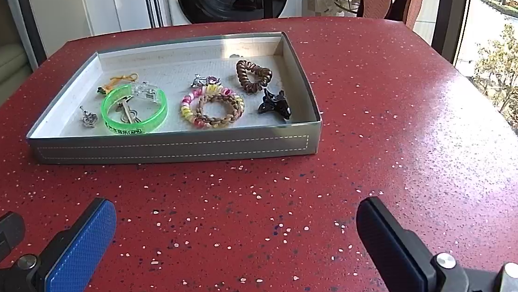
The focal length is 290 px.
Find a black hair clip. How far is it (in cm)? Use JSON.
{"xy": [274, 103], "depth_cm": 28.1}
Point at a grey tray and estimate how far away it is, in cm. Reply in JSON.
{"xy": [173, 148], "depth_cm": 23.8}
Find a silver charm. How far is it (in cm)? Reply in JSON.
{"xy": [88, 118], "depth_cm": 30.2}
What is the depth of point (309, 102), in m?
0.26
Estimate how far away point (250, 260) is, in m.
0.17
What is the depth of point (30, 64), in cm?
103.4
